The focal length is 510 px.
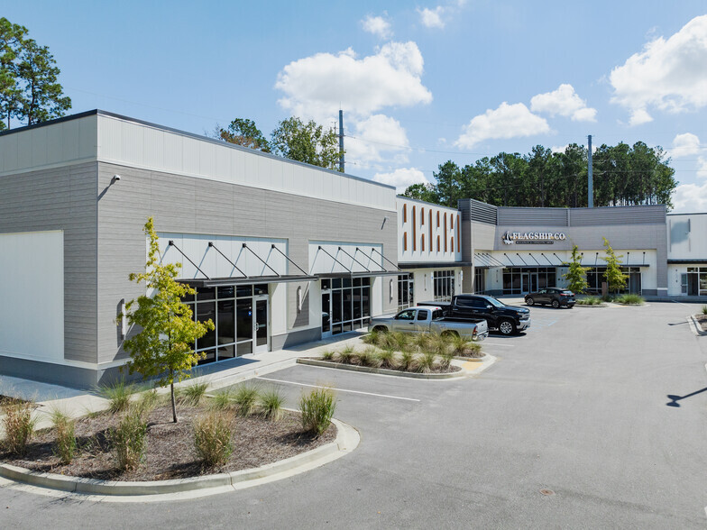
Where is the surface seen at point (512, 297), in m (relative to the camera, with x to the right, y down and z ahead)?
(14.21, 2.94, 45.68)

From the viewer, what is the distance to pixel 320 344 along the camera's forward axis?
2078 cm

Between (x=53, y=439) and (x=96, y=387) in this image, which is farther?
(x=96, y=387)

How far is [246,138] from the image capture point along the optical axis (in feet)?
172

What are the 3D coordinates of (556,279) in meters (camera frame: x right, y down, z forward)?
(19.60, 1.43, 49.42)

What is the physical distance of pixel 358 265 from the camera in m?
24.9

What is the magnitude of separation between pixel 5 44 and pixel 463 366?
42.9 meters

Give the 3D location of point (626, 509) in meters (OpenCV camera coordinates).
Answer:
(3.66, 3.29, 6.90)

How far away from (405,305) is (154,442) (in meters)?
23.8

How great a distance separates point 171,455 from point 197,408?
296cm

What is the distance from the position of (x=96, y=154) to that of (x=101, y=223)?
1802 millimetres

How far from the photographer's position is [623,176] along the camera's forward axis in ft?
254

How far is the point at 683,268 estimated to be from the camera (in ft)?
151

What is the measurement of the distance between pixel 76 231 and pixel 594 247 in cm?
4512

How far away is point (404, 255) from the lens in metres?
32.0

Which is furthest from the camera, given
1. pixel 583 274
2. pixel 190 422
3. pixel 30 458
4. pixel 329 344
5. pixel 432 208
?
pixel 583 274

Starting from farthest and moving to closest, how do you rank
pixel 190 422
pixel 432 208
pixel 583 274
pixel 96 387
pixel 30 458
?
pixel 583 274, pixel 432 208, pixel 96 387, pixel 190 422, pixel 30 458

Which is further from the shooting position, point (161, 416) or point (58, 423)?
point (161, 416)

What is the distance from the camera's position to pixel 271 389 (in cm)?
1372

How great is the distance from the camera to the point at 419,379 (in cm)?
1508

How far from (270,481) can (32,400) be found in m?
6.18

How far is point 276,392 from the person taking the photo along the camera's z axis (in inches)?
482

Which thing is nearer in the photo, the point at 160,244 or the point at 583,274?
the point at 160,244
